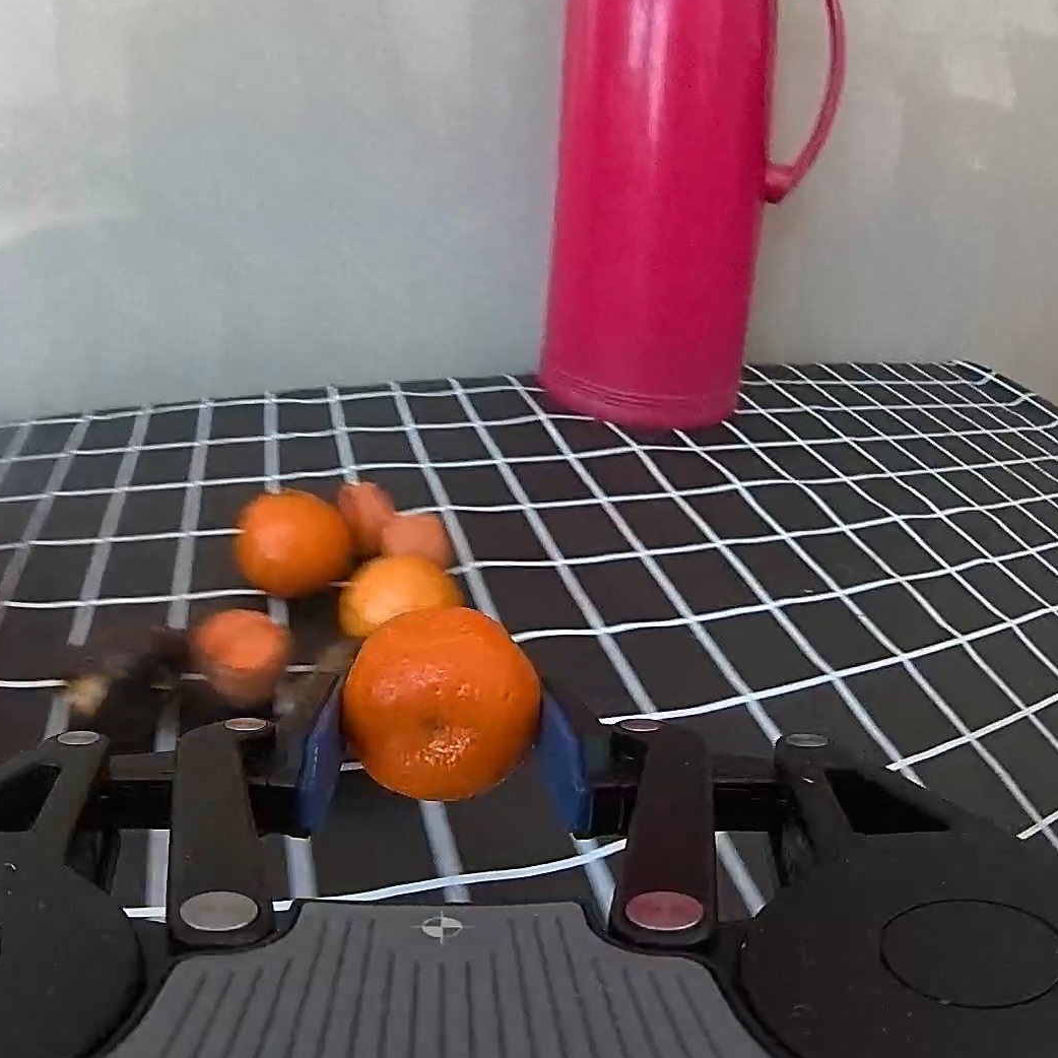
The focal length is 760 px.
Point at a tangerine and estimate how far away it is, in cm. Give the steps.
Position in the image: (440, 699)
Opposite edges: (341, 704), (539, 704)
Size in the image = 539 - 341 = 198 px
Real size: about 3.4 cm
Distance = focal length * real size / size in the image = 760 * 3.4 / 198 = 13.1 cm
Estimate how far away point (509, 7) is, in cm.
41.5
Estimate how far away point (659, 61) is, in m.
0.349
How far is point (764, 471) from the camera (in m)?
0.398
